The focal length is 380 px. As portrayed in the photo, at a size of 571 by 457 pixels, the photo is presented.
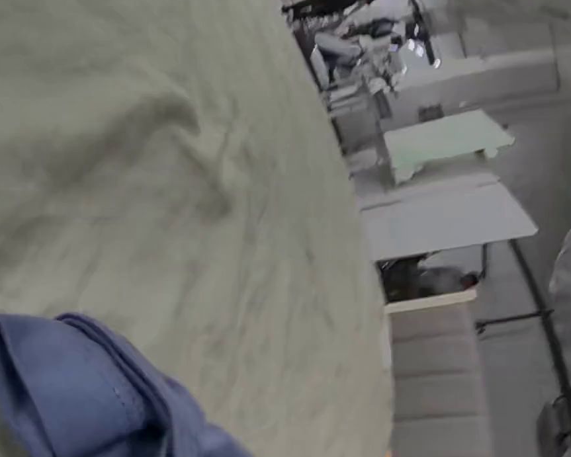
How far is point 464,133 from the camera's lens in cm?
421.2

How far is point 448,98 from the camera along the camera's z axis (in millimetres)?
5433

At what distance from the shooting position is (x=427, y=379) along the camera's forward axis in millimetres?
1194

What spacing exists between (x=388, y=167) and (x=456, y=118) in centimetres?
117.8

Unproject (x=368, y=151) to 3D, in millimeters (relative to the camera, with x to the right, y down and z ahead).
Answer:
(1159, -1059, 5130)

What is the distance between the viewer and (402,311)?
1.464m

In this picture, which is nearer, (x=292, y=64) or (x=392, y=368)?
(x=292, y=64)

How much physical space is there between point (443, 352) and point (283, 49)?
1094mm

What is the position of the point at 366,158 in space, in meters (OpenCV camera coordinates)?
(1.018, -0.873, 4.676)

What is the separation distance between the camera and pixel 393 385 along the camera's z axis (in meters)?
1.220

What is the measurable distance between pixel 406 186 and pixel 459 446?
332.8cm

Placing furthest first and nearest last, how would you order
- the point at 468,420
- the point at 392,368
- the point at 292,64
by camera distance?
1. the point at 392,368
2. the point at 468,420
3. the point at 292,64

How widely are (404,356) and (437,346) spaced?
0.414 ft

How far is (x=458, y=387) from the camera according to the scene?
113.3 cm

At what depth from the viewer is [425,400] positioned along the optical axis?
113.3 cm

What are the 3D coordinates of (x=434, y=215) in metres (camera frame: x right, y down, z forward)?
(1.371, -0.156, 3.380)

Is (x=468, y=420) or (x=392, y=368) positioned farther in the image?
(x=392, y=368)

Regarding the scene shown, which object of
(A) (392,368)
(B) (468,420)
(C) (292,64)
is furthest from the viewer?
(A) (392,368)

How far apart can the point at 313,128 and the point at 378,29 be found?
143.51 inches

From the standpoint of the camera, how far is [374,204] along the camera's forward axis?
3.965m

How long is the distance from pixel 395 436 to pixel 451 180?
10.922ft

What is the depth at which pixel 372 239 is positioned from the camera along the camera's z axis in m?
3.395
